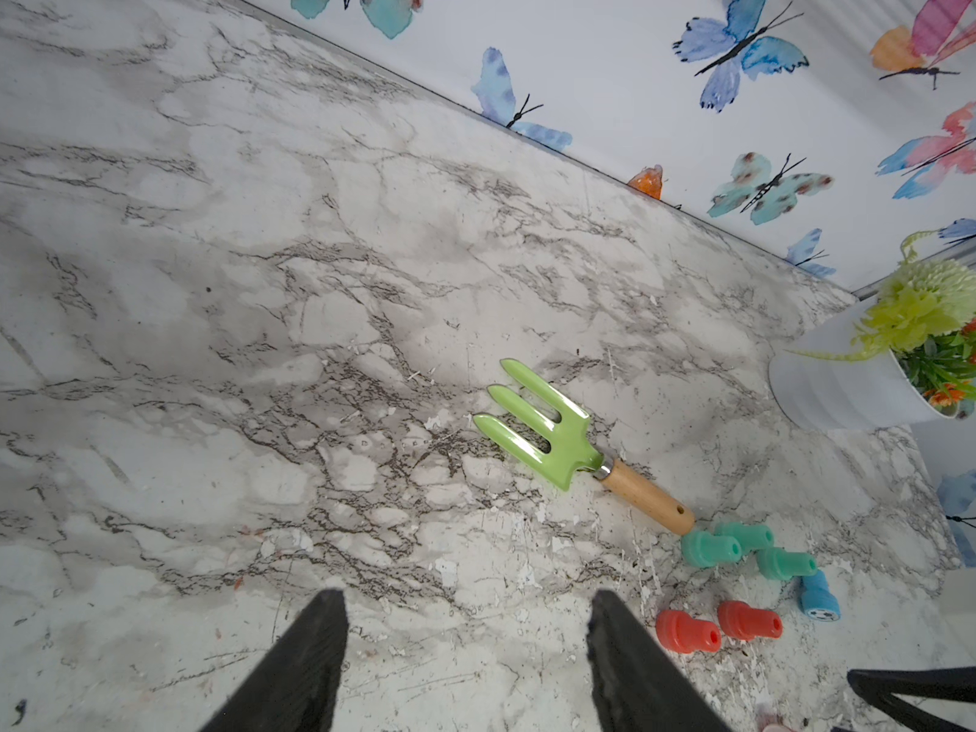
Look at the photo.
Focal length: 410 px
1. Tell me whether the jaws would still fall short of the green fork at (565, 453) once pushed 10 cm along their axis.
yes
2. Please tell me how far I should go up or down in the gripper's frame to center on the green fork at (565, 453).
10.8 cm down
